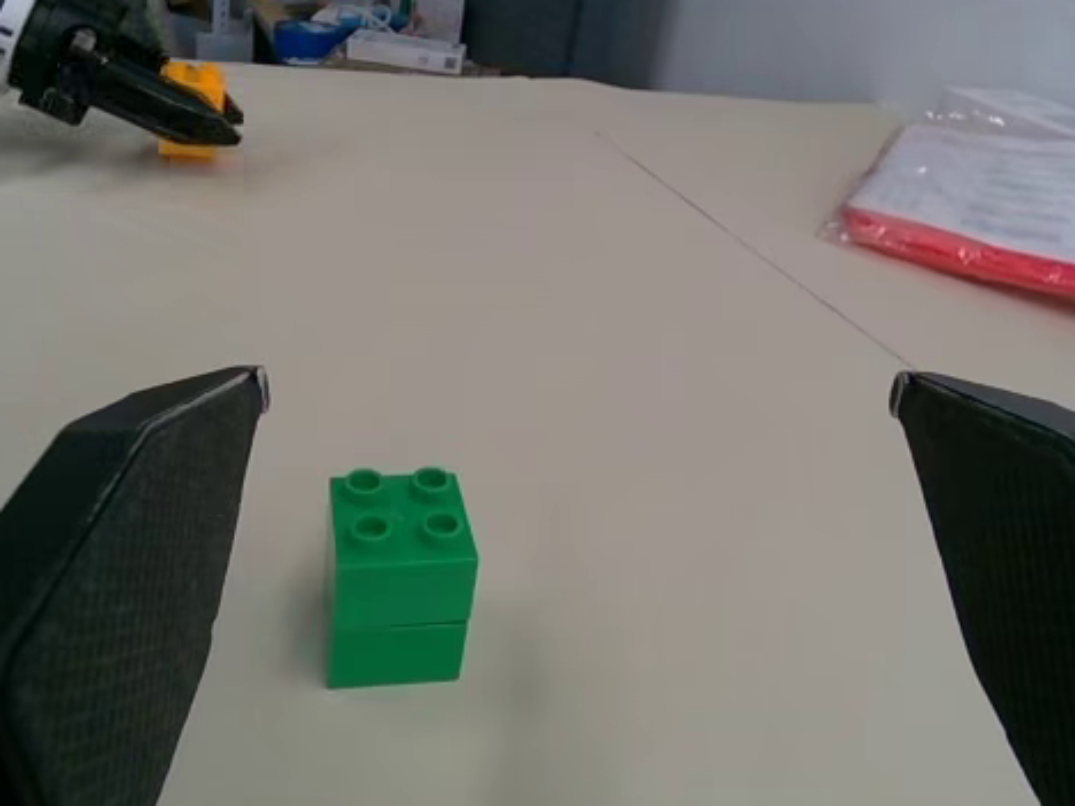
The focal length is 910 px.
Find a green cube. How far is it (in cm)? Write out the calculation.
Position in the image: (403, 547)
Edges: (403, 476), (403, 625)
Apparent size = 625 − 476 = 149 px
Actual size ≈ 3.5 cm
Depth = focal length × actual size / apparent size = 910 × 3.5 / 149 = 21.4 cm
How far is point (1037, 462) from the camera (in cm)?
7.6
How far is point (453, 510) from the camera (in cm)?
21.4
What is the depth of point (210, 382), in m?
0.09
